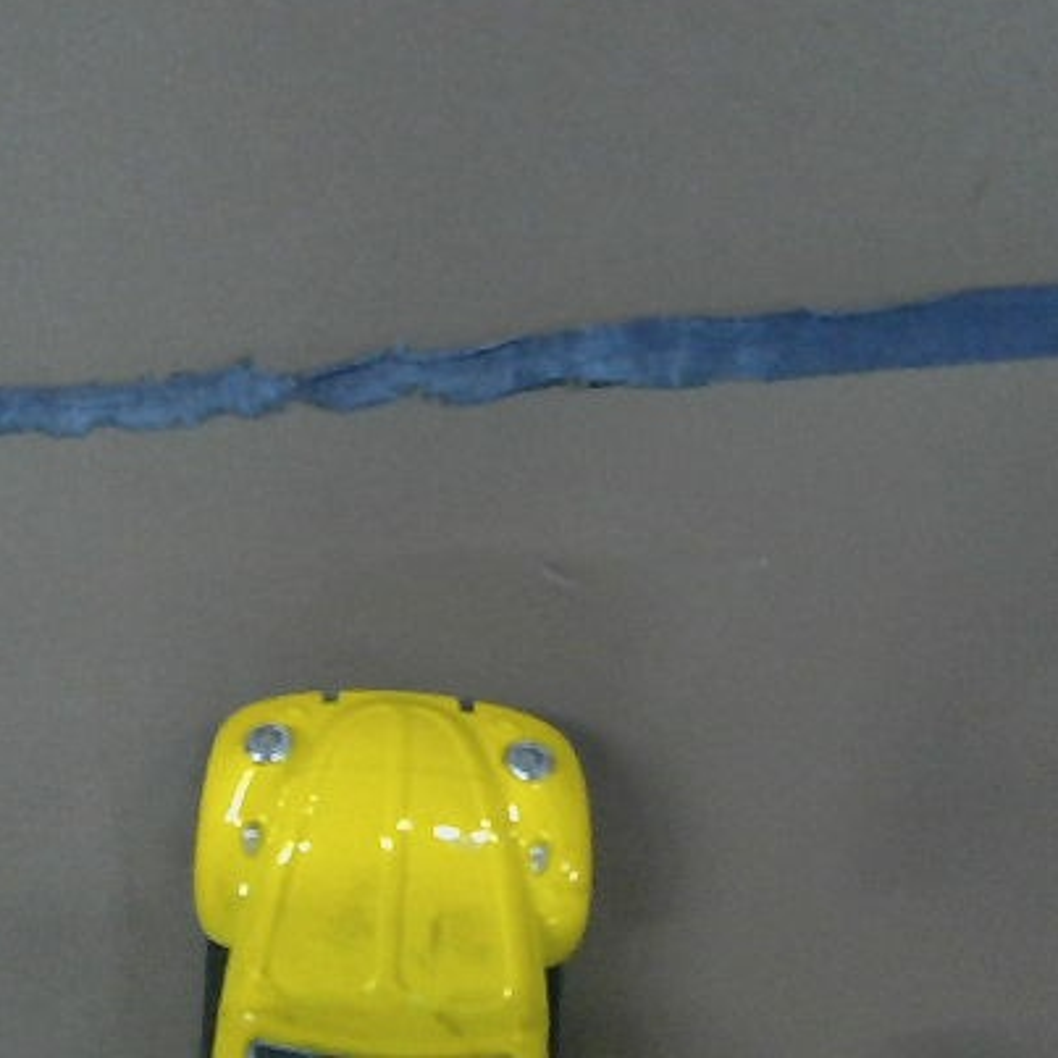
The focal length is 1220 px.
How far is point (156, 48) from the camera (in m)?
0.17
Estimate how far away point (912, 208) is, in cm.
16.2
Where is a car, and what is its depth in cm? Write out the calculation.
Position in the image: (392, 836)
Opposite edges: (195, 874), (592, 874)
Apparent span = 592 − 195 = 397 px
Actual span ≈ 4.6 cm
Depth = focal length × actual span / apparent span = 1220 × 4.6 / 397 = 14.1 cm
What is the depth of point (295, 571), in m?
0.17
